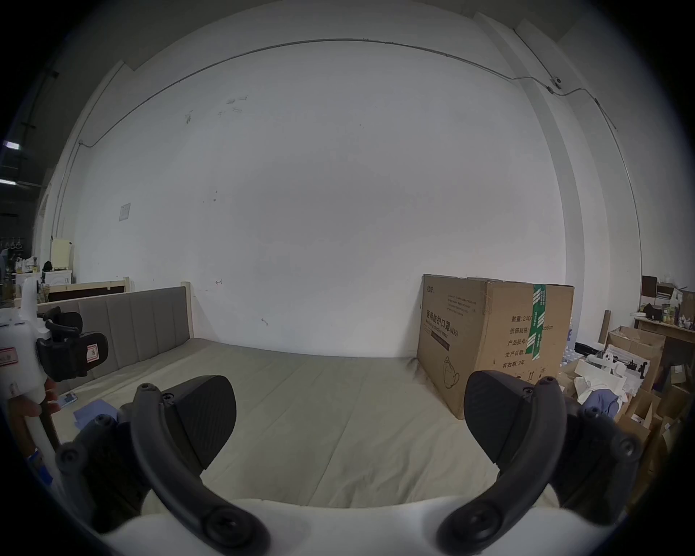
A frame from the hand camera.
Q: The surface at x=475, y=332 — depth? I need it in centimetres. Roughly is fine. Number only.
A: 57
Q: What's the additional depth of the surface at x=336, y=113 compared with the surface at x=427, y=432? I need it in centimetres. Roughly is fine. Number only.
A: 60
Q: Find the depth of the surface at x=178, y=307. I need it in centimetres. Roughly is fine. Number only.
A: 102
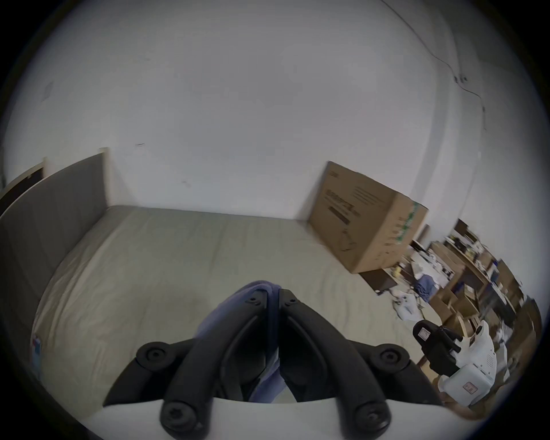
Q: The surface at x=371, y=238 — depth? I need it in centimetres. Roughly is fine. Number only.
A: 72
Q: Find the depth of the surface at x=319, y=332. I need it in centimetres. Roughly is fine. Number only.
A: 6
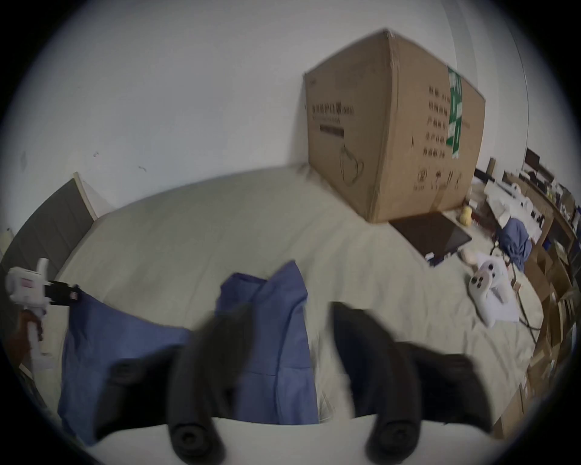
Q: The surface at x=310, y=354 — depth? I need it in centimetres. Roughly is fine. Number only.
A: 20
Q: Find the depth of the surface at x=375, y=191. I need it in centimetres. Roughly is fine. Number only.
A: 38
